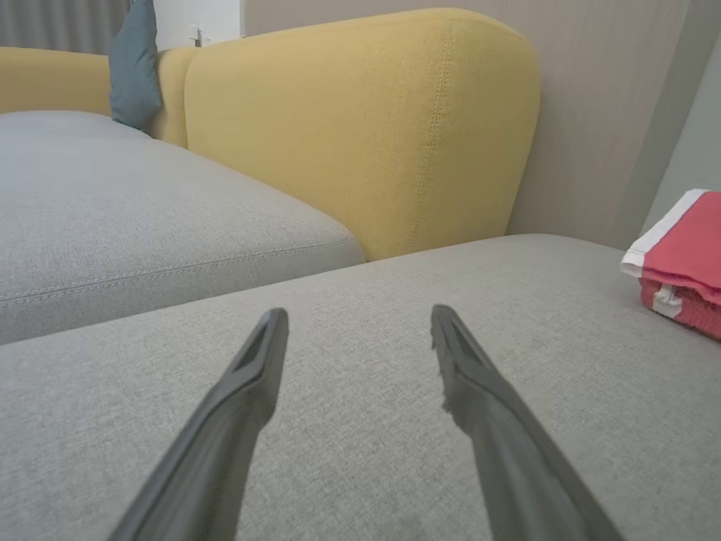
Give the depth of the teal cushion seen at x=134, y=64 relative to the camera.

140.6 cm.

Pick the farther one: pixel x=231, y=256 or the yellow backrest seen at x=365, y=120.

The yellow backrest seen at x=365, y=120.

Looking at this photo, is pixel x=333, y=388 or pixel x=482, y=389 farther from where the picture was taken?

Pixel x=333, y=388.

I want the one farther from the camera, pixel x=182, y=246 or pixel x=581, y=311.

Pixel x=182, y=246.

Pixel x=680, y=219 — depth?

32.4 cm.

How far is pixel x=621, y=446 from me, looking through this camera?

16.7 cm.

